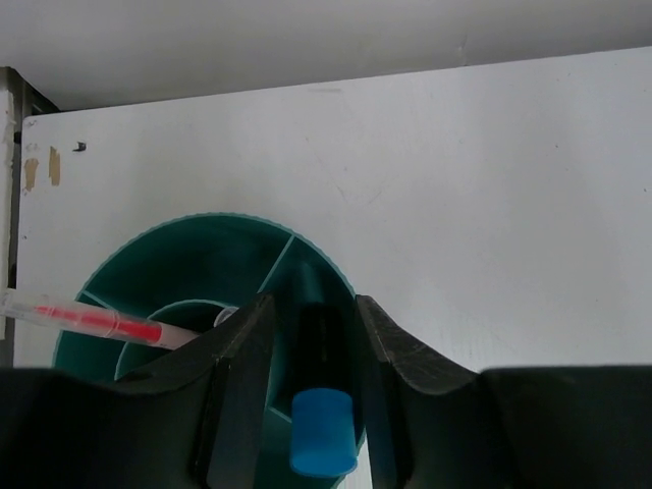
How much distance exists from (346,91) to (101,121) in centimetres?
19.5

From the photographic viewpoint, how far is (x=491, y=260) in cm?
28.3

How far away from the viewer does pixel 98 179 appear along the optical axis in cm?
30.1

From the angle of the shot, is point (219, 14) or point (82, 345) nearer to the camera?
point (82, 345)

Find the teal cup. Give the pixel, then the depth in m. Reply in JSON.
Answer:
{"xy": [153, 245], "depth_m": 0.206}

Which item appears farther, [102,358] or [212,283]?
[212,283]

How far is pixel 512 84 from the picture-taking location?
0.309 metres

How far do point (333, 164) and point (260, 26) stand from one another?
0.119 m

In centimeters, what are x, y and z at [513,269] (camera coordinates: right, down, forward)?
(13.1, 1.3, 28.2)

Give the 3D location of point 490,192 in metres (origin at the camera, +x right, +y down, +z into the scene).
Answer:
(0.119, -0.043, 0.293)

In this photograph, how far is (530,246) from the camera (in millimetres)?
284

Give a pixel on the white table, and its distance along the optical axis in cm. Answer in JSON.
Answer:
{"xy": [489, 205], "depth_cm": 29.1}

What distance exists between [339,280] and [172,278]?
0.365 ft

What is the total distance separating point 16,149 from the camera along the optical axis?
307 millimetres

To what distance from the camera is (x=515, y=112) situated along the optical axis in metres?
0.304

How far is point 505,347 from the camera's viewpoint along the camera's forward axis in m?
0.272

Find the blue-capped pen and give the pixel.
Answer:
(323, 429)

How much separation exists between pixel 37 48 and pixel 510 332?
406 mm

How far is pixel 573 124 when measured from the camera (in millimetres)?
301

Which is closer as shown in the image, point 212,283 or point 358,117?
point 212,283
